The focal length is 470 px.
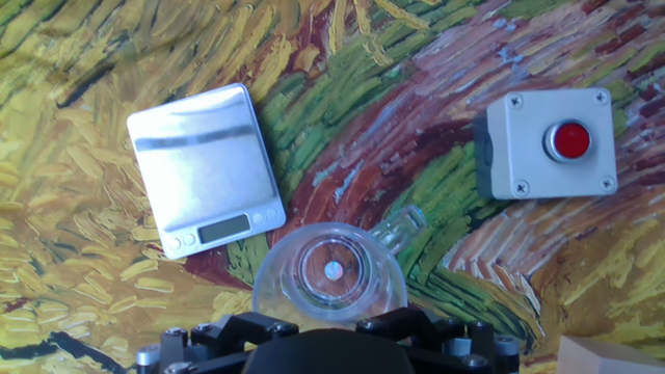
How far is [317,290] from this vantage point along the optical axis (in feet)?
1.313

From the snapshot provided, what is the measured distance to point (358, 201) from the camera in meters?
0.405

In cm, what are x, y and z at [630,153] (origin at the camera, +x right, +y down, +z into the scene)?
(25.4, -2.6, 40.7)

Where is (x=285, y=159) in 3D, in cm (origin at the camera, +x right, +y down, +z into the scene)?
(-4.4, -2.0, 40.7)

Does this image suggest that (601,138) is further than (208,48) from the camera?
No

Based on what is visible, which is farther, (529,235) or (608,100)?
(529,235)

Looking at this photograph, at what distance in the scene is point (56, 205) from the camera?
0.404m

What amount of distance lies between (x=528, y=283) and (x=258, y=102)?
0.279 m

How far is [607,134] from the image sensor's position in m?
0.325

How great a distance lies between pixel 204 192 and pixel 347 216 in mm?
123

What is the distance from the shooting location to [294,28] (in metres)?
0.411

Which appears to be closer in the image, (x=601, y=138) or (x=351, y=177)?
(x=601, y=138)

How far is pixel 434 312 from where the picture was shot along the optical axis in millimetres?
398

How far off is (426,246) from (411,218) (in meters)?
0.090

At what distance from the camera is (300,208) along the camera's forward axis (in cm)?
40.5

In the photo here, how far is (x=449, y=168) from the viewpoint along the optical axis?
15.99 inches

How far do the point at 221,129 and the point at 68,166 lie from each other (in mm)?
138

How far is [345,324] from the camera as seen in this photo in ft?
1.232

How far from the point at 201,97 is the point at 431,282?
251 millimetres

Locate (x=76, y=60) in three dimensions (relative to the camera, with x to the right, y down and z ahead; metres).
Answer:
(-0.224, -0.106, 0.408)
